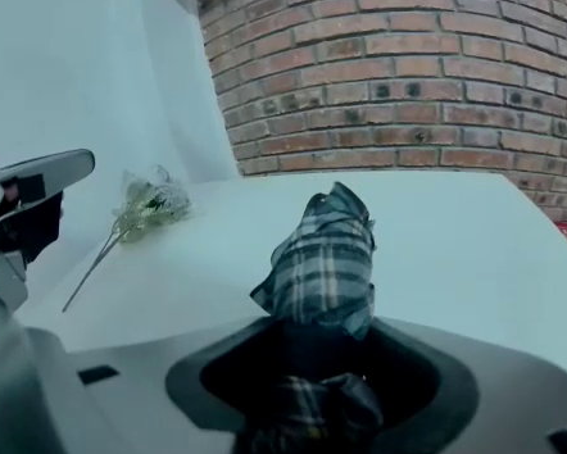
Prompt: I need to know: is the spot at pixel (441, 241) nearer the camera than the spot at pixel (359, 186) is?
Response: yes

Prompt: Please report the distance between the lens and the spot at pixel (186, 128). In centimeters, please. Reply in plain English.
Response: The spot at pixel (186, 128) sits about 52.4 cm away.

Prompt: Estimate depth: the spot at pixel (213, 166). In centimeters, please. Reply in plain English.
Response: Looks like 62.9 cm.

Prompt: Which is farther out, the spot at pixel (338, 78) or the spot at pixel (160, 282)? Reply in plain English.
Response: It would be the spot at pixel (338, 78).

